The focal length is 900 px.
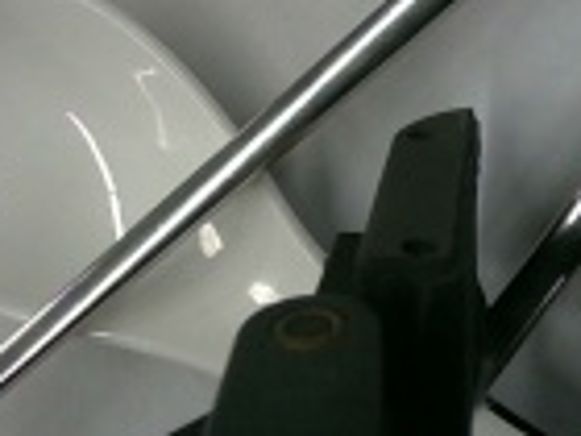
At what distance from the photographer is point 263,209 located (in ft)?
0.38

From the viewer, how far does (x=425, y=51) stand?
0.371 ft

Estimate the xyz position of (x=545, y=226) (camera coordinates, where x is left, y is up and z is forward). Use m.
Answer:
(-0.032, -0.001, 0.110)

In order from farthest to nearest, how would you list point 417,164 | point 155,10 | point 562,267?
point 155,10 > point 562,267 > point 417,164

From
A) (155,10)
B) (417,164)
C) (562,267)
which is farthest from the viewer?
(155,10)

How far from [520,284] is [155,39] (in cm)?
6.0

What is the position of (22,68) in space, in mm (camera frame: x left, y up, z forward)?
(33, 20, 125)

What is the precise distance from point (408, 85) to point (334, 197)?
18 millimetres

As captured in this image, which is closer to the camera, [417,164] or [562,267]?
[417,164]

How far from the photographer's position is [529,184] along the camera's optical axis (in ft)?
0.36

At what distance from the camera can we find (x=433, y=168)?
8.4 centimetres

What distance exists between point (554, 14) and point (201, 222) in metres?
0.05

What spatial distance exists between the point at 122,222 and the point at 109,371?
23 millimetres

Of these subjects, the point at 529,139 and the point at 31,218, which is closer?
the point at 529,139

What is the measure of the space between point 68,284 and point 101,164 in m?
0.02

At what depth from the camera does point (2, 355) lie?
137mm

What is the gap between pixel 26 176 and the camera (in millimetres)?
130

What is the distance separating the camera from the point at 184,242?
0.12 meters

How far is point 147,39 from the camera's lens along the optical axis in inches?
4.57

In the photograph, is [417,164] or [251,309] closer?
[417,164]

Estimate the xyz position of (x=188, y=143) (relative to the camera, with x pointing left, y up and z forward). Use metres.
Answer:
(0.013, 0.010, 0.123)

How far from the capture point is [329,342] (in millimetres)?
68
